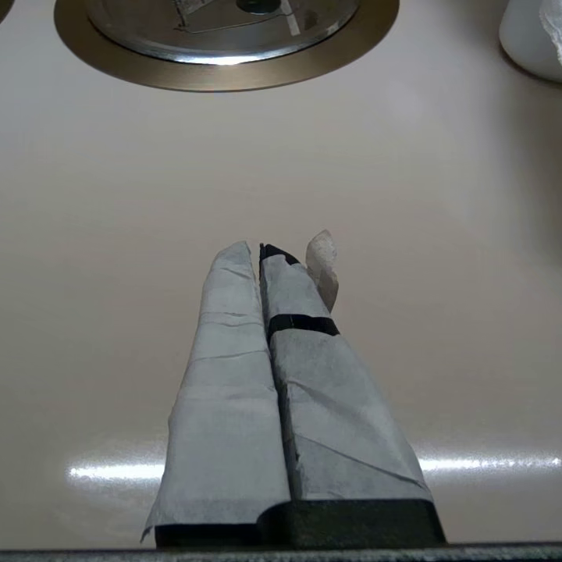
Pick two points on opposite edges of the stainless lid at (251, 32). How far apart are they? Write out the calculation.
True span: about 19.4 cm
Edges: (101, 32), (335, 32)
Apparent span = 335 - 101 = 234 px
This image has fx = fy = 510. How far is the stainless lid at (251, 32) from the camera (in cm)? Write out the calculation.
Depth = focal length * true span / apparent span = 510 * 19.4 / 234 = 42.3 cm
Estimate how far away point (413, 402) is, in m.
0.23
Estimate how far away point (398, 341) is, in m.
0.25
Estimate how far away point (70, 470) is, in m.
0.22
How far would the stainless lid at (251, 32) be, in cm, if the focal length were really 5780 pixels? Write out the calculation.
Depth = focal length * true span / apparent span = 5780 * 19.4 / 234 = 479.2 cm
